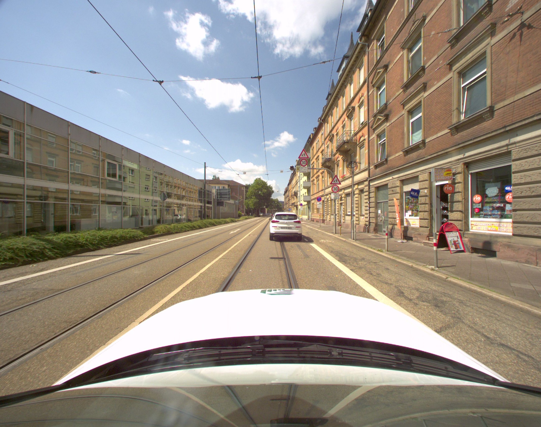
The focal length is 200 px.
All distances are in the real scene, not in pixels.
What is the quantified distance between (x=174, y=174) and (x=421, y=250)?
26.7 metres

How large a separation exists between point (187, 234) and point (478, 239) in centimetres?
1637

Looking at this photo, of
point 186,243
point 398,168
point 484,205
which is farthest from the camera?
point 398,168

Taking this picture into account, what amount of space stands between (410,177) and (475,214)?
3625 millimetres

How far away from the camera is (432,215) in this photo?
925 centimetres

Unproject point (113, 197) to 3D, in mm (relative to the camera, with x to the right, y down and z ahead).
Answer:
(-13270, -1226, 16681)

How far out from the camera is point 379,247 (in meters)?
9.00

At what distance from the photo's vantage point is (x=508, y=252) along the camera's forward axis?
6092 mm

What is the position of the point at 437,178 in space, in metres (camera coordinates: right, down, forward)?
(6.38, -1.32, 7.92)

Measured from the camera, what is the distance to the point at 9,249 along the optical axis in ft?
20.0

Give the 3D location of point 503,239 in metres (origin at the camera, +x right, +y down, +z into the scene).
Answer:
(7.11, 0.82, 6.27)

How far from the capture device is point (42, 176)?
11261 mm

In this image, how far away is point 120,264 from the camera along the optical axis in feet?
20.0

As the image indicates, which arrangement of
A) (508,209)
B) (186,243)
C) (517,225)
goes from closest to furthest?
(517,225) → (508,209) → (186,243)

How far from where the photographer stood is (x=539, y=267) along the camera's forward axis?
17.4ft

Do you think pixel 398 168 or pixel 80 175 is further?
pixel 80 175

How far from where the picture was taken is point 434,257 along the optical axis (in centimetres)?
673

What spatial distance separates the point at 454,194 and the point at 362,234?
6926 mm

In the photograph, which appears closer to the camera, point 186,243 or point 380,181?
point 186,243

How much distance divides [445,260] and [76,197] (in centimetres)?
2092

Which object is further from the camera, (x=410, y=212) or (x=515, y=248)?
(x=410, y=212)

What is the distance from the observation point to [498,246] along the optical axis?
6367 millimetres

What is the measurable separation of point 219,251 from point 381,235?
10.9m
